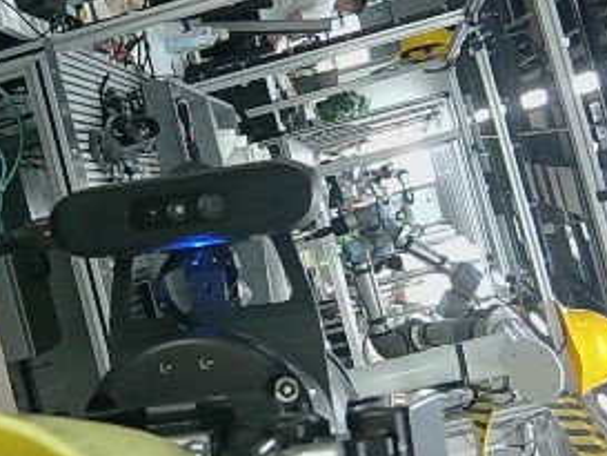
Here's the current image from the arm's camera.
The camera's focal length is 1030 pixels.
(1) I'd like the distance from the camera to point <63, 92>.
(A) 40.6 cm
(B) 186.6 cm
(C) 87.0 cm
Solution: B
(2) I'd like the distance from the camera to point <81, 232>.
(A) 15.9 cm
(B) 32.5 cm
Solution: B
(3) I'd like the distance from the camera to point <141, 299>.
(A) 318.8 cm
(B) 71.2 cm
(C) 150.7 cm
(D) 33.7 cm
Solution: D
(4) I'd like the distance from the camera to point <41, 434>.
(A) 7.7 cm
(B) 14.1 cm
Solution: B
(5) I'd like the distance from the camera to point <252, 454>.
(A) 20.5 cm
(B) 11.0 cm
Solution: A
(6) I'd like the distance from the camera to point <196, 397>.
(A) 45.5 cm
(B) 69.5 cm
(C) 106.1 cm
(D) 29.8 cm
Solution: D
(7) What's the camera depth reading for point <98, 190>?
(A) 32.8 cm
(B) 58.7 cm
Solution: A
